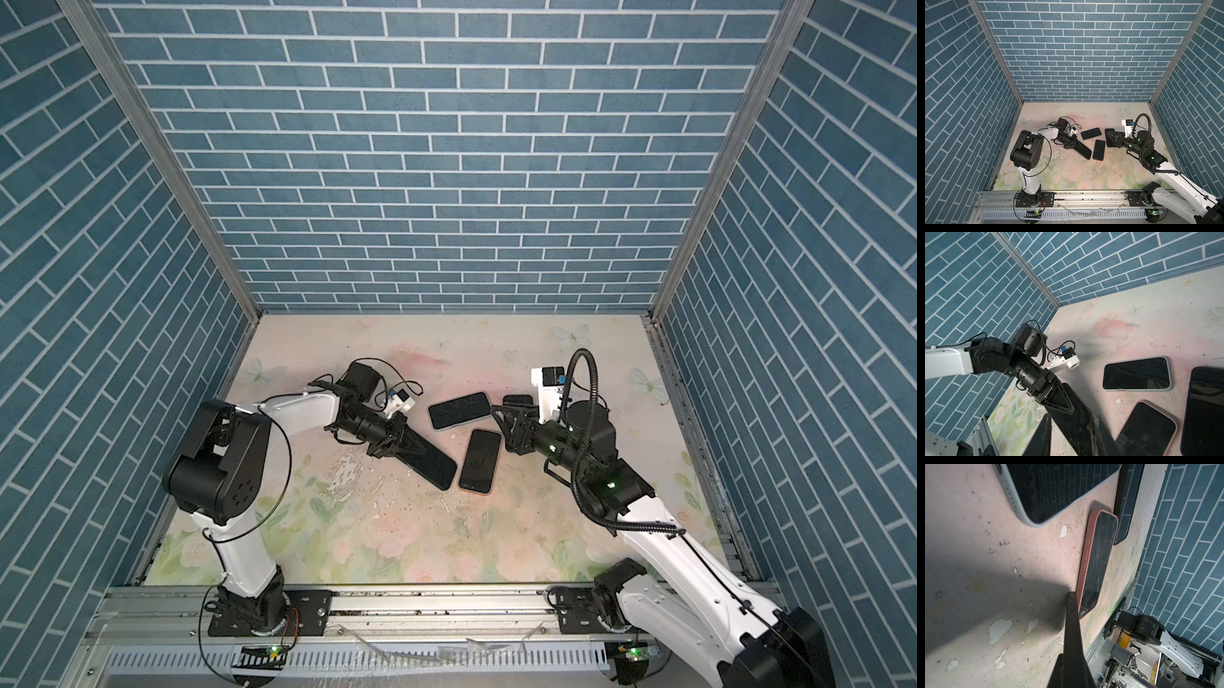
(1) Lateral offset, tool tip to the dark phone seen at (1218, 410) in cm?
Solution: 23.4 cm right
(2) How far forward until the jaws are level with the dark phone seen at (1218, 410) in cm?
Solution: 7.8 cm
